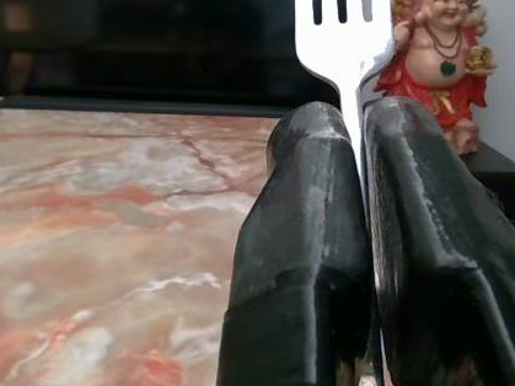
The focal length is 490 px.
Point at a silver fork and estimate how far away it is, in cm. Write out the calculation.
Position in the image: (347, 52)
Opposite edges: (295, 40), (391, 32)
Span in pixels = √((391 − 295)² + (40 − 32)²) = 96 px
Actual span ≈ 2.3 cm
Depth = focal length × actual span ÷ span in pixels = 490 × 2.3 ÷ 96 = 11.7 cm
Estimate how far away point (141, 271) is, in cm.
43.5
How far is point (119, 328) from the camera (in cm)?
36.1
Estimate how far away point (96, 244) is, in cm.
47.7
